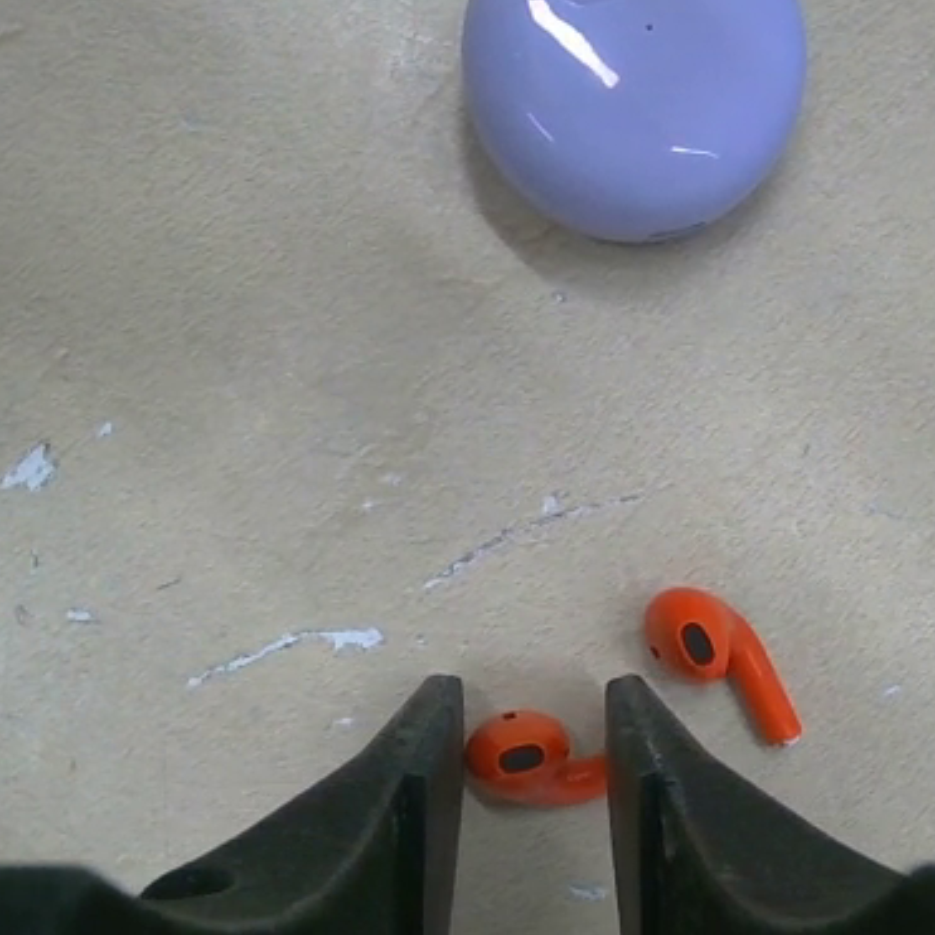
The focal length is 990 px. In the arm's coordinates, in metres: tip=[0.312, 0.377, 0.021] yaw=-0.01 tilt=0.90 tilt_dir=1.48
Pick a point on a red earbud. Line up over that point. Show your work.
Red earbud: at (701, 638)
Going straight down, the gripper lands at: (529, 690)
Offset right in the image ≈ 0.024 m
Offset up in the image ≈ 0.009 m
Image right, in the arm's axes = (cos(yaw), sin(yaw)) = (cos(-0.01), sin(-0.01)) = (1.000, -0.010)
Image up, in the arm's axes = (-sin(yaw), cos(yaw)) = (0.010, 1.000)
Move = offset right * image right + offset up * image up = 0.024 * (1.000, -0.010) + 0.009 * (0.010, 1.000) = (0.024, 0.009) m
Target = tip + move = (0.312, 0.377) + (0.024, 0.009) = (0.336, 0.386) m
Distance to move = sqrt(0.024^2 + 0.009^2) = 0.026 m
Already lined up (within 0.02 m)? 0.026 >= 0.02, so no
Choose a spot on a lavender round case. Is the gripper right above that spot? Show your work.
Lavender round case: at (633, 99)
Going straight down, the gripper lands at: (529, 690)
Offset right in the image ≈ 0.012 m
Offset up in the image ≈ 0.082 m
Image right, in the arm's axes = (cos(yaw), sin(yaw)) = (cos(-0.01), sin(-0.01)) = (1.000, -0.010)
Image up, in the arm's axes = (-sin(yaw), cos(yaw)) = (0.010, 1.000)
Move = offset right * image right + offset up * image up = 0.012 * (1.000, -0.010) + 0.082 * (0.010, 1.000) = (0.013, 0.082) m
Target = tip + move = (0.312, 0.377) + (0.013, 0.082) = (0.325, 0.459) m
Distance to move = sqrt(0.013^2 + 0.082^2) = 0.083 m
Lined up (within 0.02 m)? 0.083 >= 0.02, so no
